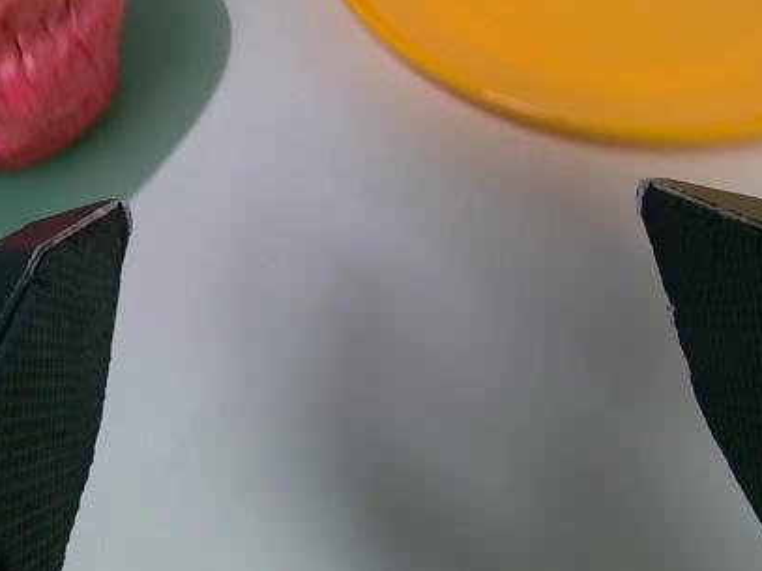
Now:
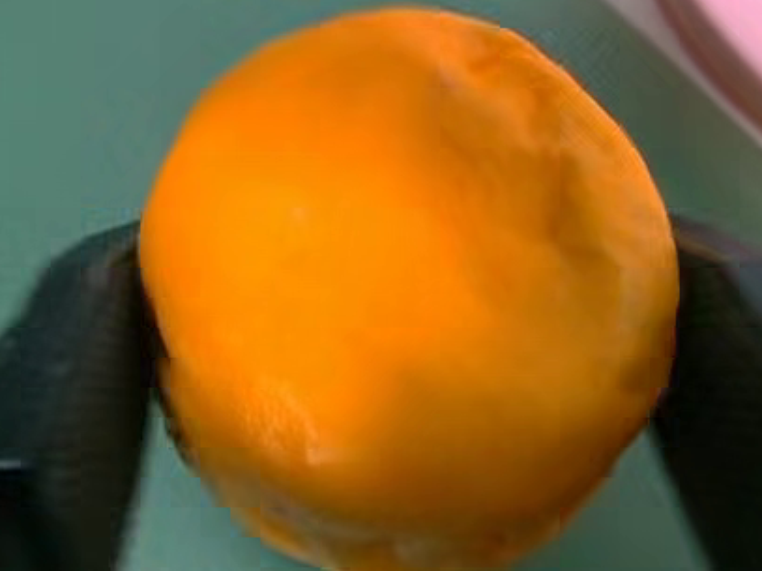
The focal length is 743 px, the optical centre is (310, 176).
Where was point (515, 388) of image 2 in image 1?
out of view
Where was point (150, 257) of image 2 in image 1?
out of view
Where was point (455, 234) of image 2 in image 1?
out of view
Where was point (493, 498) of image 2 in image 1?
out of view
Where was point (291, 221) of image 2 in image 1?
out of view
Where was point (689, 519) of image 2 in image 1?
on the gripper
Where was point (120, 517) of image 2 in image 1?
on the gripper
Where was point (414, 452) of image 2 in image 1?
out of view
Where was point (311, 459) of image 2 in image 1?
out of view
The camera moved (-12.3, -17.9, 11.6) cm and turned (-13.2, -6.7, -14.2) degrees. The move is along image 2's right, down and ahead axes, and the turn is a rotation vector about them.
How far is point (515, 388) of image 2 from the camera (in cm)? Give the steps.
Match in image 1: out of view, so can't triangulate
Depth by eye ≈ 6.4 cm
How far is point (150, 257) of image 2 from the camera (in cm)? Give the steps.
Match in image 1: out of view, so can't triangulate
Depth by eye ≈ 7.7 cm
